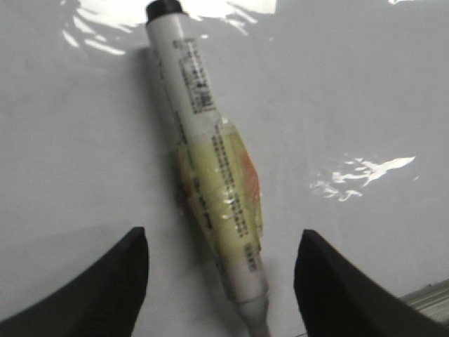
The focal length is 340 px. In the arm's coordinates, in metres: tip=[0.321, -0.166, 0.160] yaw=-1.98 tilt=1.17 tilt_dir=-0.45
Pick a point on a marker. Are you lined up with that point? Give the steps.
Marker: pixel (203, 140)
Where the gripper would land, going straight down: (223, 252)
Error right in the picture ≈ -0.011 m
Error up in the picture ≈ 0.019 m
Picture right, in the arm's axes = (cos(yaw), sin(yaw)) = (cos(-1.98), sin(-1.98)) = (-0.398, -0.917)
Picture up, in the arm's axes = (-sin(yaw), cos(yaw)) = (0.917, -0.398)
Move = error right × picture right + error up × picture up = -0.011 × (-0.398, -0.917) + 0.019 × (0.917, -0.398) = (0.022, 0.003) m
New position = tip + move = (0.321, -0.166) + (0.022, 0.003) = (0.343, -0.163) m
Length of the move = √(0.022² + 0.003²) = 0.022 m
Lined up (within 0.02 m)? 0.022 ≥ 0.02, so no
